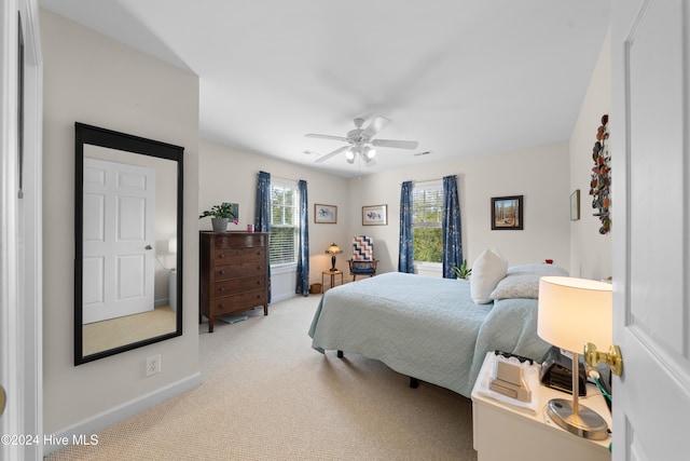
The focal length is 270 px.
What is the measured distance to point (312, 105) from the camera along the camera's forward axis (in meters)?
2.68

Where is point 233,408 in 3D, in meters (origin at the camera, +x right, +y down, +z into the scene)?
(-0.80, 1.28, 1.94)

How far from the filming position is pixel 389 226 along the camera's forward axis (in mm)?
5598

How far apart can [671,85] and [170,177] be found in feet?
8.18

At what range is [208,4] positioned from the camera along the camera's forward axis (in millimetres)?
1517

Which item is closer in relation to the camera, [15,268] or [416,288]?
[15,268]

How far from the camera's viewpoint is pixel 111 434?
66.7 inches

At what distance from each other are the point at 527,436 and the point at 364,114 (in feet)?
9.13

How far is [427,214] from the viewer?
5.13 m

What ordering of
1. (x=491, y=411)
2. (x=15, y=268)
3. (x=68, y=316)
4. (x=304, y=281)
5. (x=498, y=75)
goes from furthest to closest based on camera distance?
1. (x=304, y=281)
2. (x=498, y=75)
3. (x=68, y=316)
4. (x=491, y=411)
5. (x=15, y=268)

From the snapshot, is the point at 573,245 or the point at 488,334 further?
the point at 573,245

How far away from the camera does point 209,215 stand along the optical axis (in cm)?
350

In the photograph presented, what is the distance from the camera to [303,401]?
80.4 inches

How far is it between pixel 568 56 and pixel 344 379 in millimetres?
3014

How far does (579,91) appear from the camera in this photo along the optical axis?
236 centimetres

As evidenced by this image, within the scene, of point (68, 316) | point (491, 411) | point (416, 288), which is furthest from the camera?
point (416, 288)

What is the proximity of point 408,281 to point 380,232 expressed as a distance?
105 inches

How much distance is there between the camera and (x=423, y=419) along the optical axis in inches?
73.0

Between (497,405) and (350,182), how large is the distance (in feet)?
17.7

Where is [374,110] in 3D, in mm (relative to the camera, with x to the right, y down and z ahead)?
(306, -1236, 2785)

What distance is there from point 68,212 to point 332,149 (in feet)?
10.2

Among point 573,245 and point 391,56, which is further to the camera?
point 573,245

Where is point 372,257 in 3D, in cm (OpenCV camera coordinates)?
(57, 56, 561)
